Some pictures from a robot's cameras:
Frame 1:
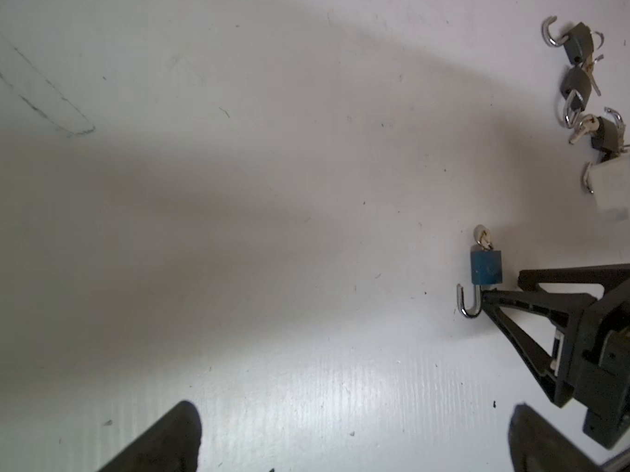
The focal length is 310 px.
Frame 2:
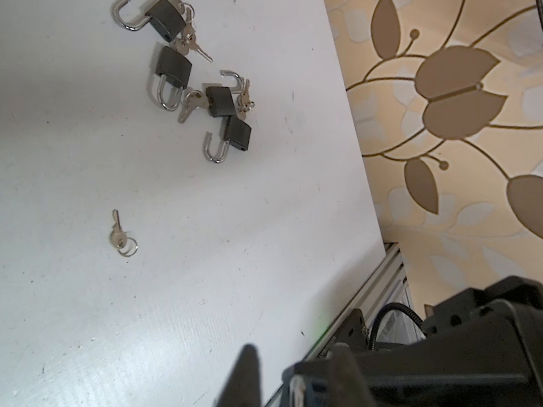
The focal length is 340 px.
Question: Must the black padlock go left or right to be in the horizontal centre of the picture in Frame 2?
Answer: right

